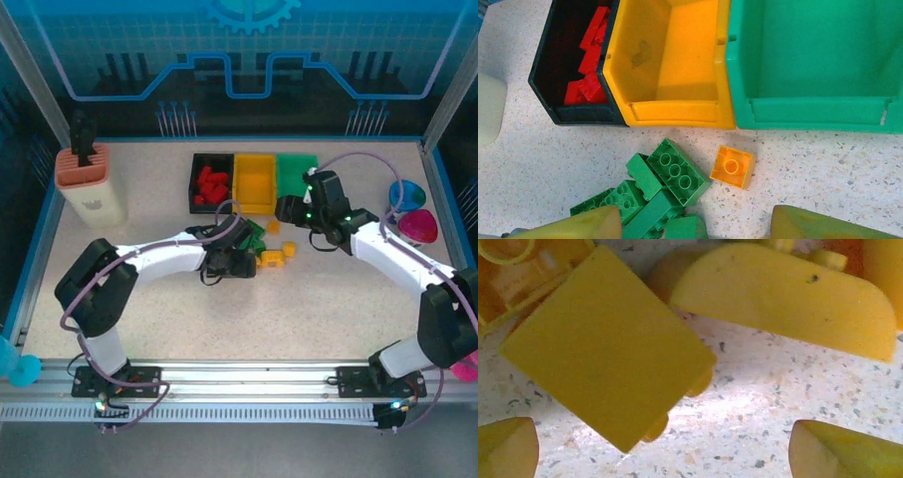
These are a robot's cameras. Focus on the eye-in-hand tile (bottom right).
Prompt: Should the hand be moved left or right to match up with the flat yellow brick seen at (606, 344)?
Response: left

